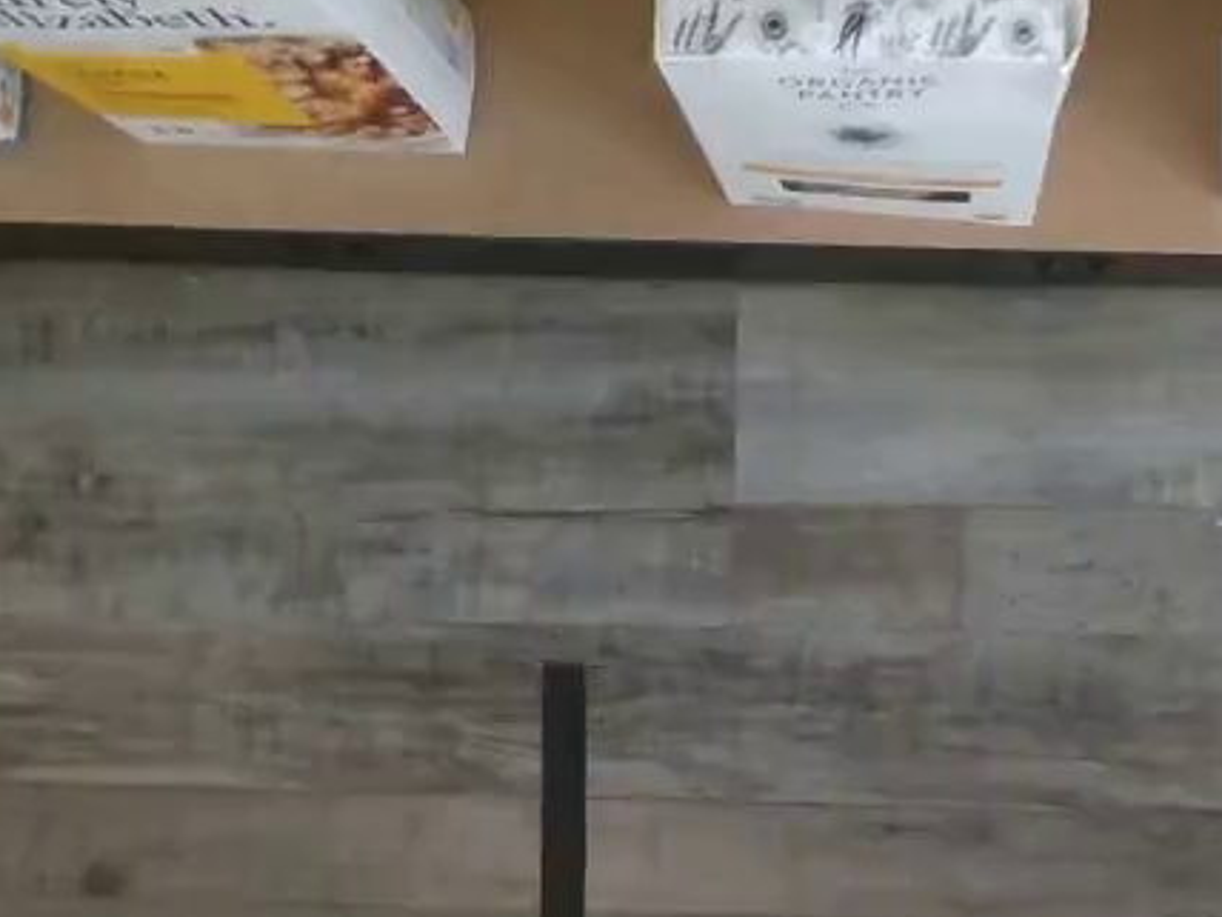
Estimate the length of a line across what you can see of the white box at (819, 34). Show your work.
Actual size ≈ 12.1 cm
Edges: (657, 27), (1079, 46)
Apparent size = √((1079 - 657)² + (46 - 27)²) = 422 px
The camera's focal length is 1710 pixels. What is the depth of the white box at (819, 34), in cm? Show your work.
Depth = focal length × actual size / apparent size = 1710 × 12.1 / 422 = 49.0 cm
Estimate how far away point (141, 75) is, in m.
0.593
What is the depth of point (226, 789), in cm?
73.4
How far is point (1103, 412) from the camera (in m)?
0.730
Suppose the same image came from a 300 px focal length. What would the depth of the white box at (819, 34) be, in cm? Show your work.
Depth = focal length × actual size / apparent size = 300 × 12.1 / 422 = 8.6 cm
